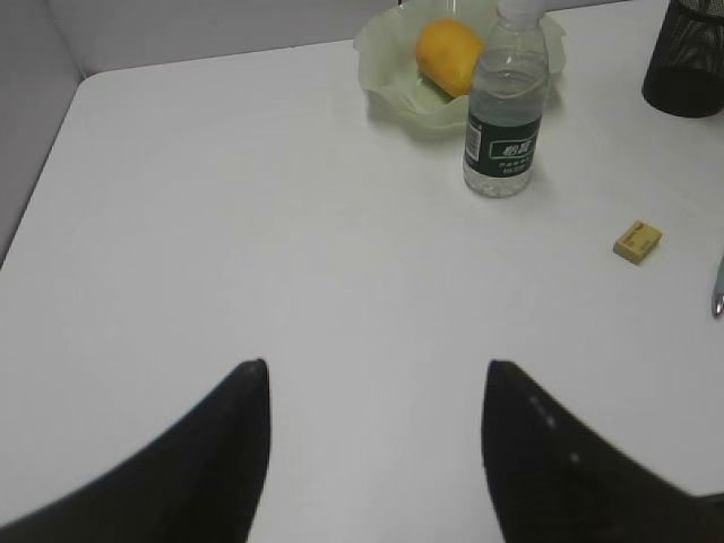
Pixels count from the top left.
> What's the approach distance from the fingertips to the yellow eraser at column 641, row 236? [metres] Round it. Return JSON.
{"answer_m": 0.31}
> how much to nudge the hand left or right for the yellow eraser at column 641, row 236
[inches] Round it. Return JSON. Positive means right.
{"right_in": 8}
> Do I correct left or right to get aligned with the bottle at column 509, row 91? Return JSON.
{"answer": "right"}
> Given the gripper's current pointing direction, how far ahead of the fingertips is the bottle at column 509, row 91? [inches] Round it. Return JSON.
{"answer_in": 13}
